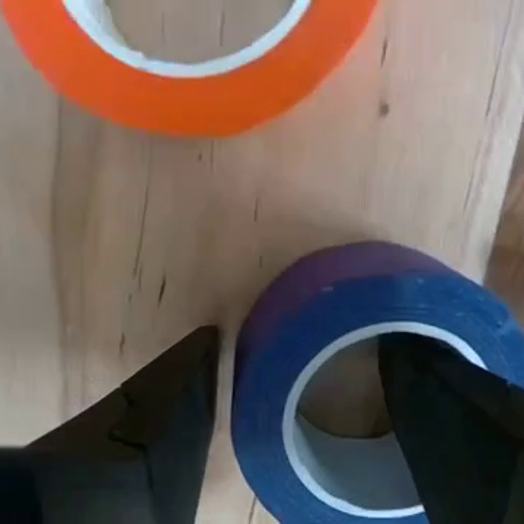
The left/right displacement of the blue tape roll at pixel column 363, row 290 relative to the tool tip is 0.3 in right.
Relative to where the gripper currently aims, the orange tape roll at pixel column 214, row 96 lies 0.7 in left and 2.1 in up.
